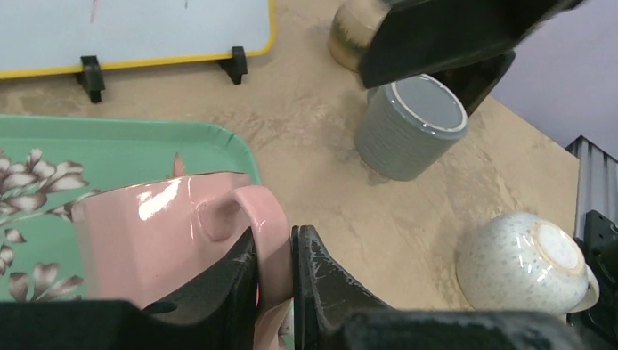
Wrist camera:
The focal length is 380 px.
How far is the spot at 64,232 from me, looking through this camera?
A) 40.6 cm
B) 26.5 cm
-> B
How far is the spot at 461,238 from me, looking through this camera?
A) 12.7 cm
B) 41.8 cm
C) 18.8 cm
D) 28.1 cm
-> B
How far is the spot at 51,163 from me, looking through this camera?
A) 14.0 cm
B) 29.1 cm
C) 60.5 cm
D) 6.8 cm
-> B
How far is the spot at 549,307 from me, looking through this camera?
A) 131.2 cm
B) 64.2 cm
C) 31.4 cm
-> C
